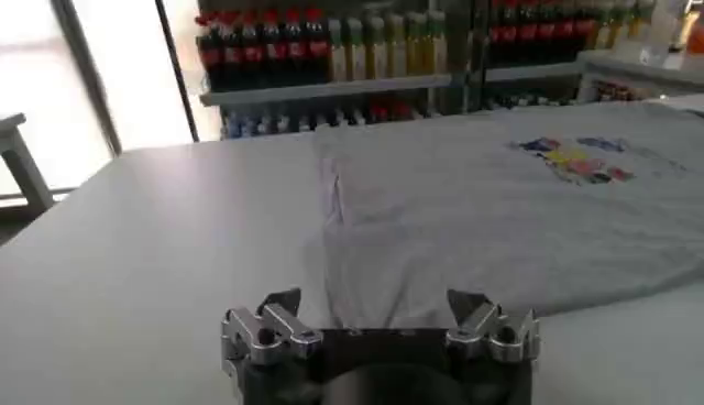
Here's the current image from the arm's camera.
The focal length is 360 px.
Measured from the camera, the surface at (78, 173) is 2.02 m away.
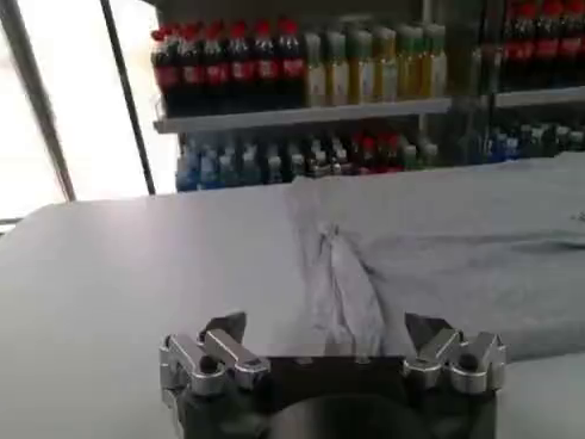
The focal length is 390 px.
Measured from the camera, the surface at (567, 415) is 0.19 m away.
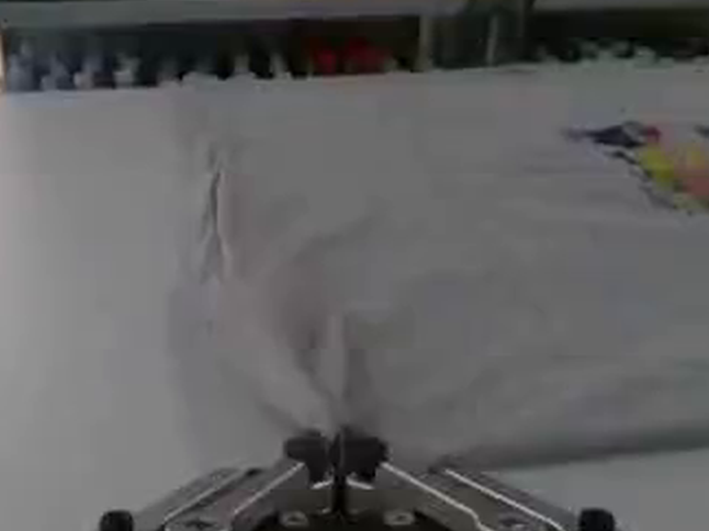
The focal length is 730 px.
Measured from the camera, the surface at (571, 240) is 0.38 m away.
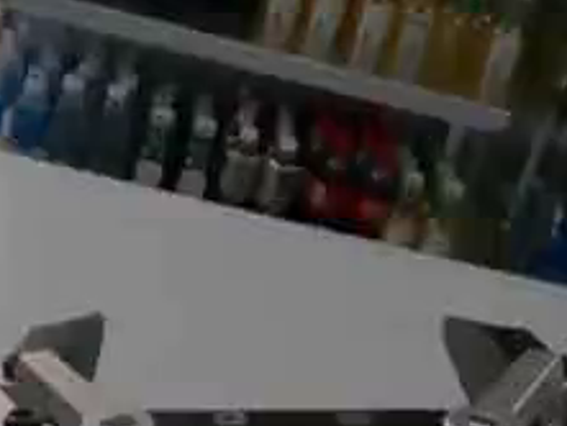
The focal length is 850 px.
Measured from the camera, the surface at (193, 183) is 1.40 m away.
